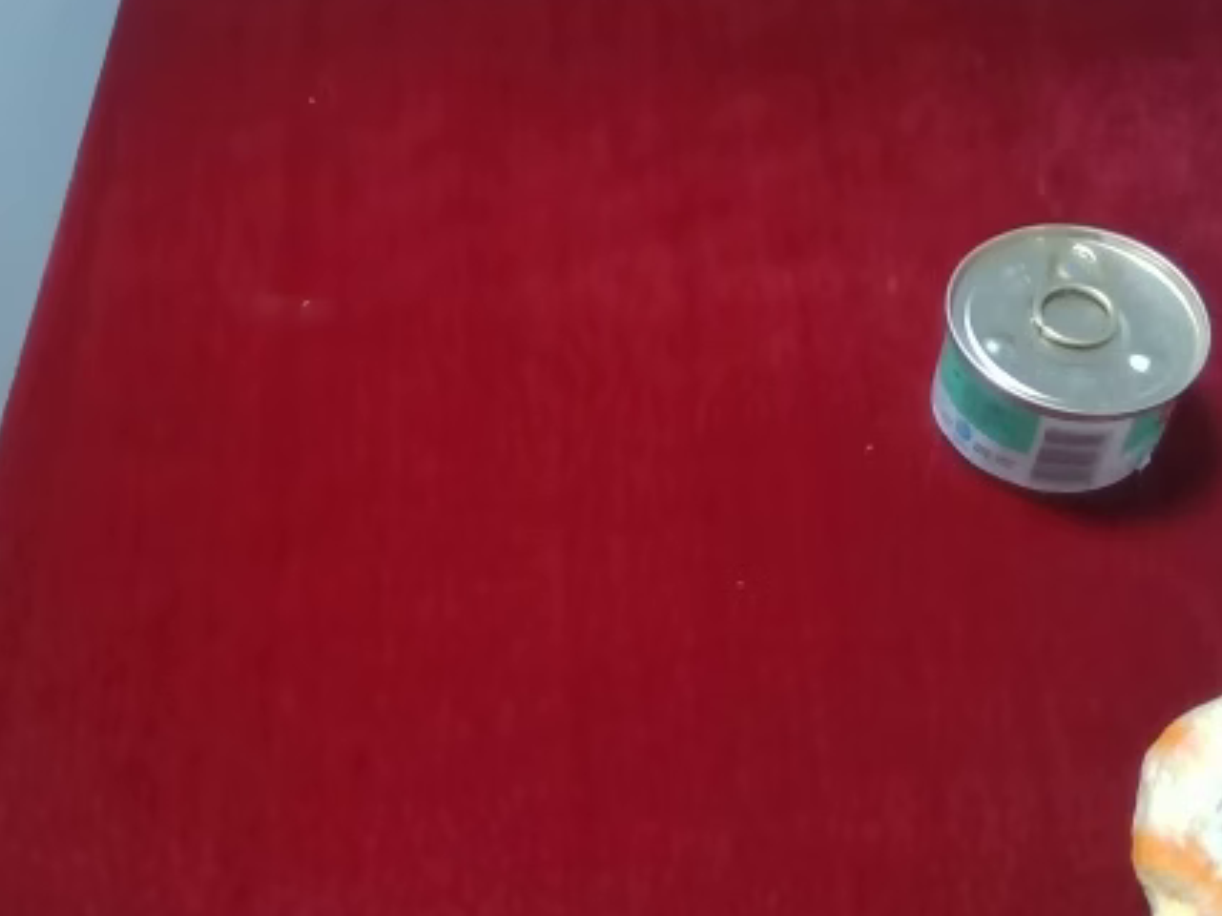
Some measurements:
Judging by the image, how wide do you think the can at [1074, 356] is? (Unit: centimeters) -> 6.2 centimeters
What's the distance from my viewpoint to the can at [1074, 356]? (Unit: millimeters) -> 434 millimeters
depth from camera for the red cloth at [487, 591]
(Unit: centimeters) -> 43.3 centimeters
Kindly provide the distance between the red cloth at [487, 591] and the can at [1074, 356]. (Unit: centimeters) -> 15.7 centimeters
